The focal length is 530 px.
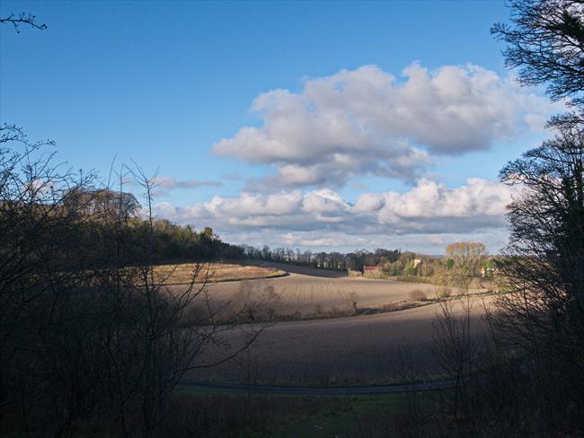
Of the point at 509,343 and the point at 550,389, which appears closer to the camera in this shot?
the point at 550,389

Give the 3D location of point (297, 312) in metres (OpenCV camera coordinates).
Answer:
(0.79, 12.78, 72.62)

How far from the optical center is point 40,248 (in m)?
7.23

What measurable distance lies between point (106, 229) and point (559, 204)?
1407 centimetres

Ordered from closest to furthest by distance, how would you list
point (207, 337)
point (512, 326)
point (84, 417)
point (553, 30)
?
point (207, 337)
point (84, 417)
point (553, 30)
point (512, 326)

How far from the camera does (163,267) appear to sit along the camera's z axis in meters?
9.16

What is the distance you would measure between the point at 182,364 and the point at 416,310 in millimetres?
72014

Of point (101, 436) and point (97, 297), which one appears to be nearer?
point (97, 297)

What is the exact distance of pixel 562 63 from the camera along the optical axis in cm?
1258

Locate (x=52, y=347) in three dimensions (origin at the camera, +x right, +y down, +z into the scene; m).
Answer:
(-3.47, 1.87, 7.72)

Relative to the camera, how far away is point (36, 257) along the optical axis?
7.20 m

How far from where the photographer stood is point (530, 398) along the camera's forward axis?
10.4m

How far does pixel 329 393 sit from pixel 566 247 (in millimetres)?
22085

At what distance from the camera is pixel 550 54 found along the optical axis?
1270cm

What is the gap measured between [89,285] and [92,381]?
4.67 feet

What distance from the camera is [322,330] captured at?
58500 mm

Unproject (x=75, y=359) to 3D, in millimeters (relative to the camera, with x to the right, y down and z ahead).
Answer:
(-3335, 2170, 8234)

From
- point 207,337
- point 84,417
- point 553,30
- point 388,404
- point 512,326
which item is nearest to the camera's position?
point 207,337

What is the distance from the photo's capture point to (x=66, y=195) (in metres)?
7.91

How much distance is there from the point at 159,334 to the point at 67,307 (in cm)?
212

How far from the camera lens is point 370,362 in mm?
43844

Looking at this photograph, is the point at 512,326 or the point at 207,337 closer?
the point at 207,337

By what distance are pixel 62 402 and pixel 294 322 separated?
199 feet
